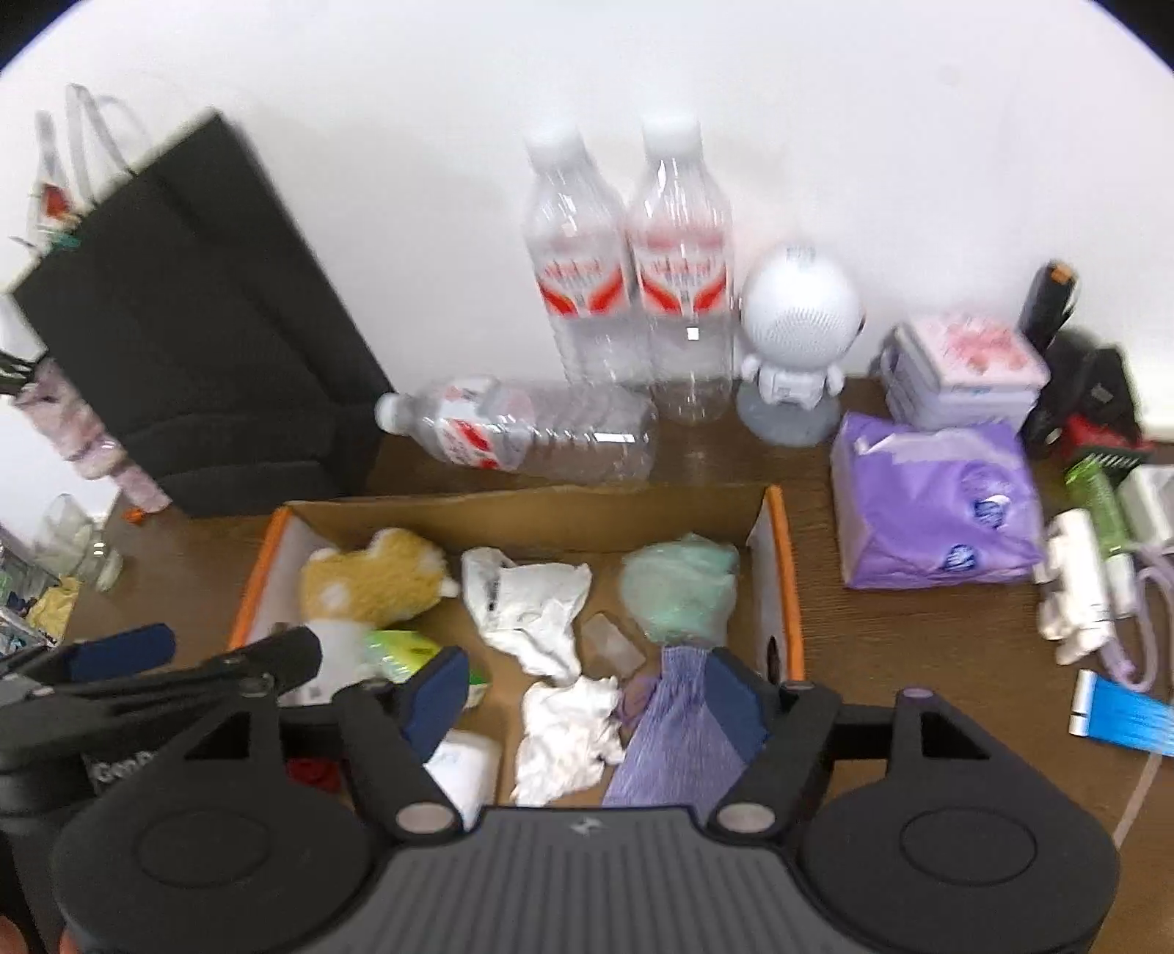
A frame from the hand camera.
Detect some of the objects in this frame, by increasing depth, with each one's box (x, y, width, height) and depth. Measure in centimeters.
black paper bag: [13, 114, 377, 402]; 25.0 cm
purple cloth: [602, 647, 143, 176]; 25.0 cm
crumpled white tissue: [513, 677, 111, 130]; 26.8 cm
clear plastic bottle: [627, 117, 108, 306]; 27.2 cm
purple tissue pack: [831, 412, 212, 177]; 27.4 cm
green plastic bag: [619, 534, 120, 113]; 27.7 cm
clear plastic bottle: [523, 127, 127, 260]; 28.4 cm
white round-headed figurine: [738, 246, 126, 199]; 29.4 cm
green plastic bag: [367, 630, 122, 80]; 29.4 cm
crumpled white tissue: [462, 547, 129, 138]; 30.9 cm
yellow plush toy: [300, 528, 159, 102]; 32.5 cm
cardboard box: [232, 484, 572, 320]; 33.0 cm
clear plastic bottle: [376, 376, 281, 108]; 34.8 cm

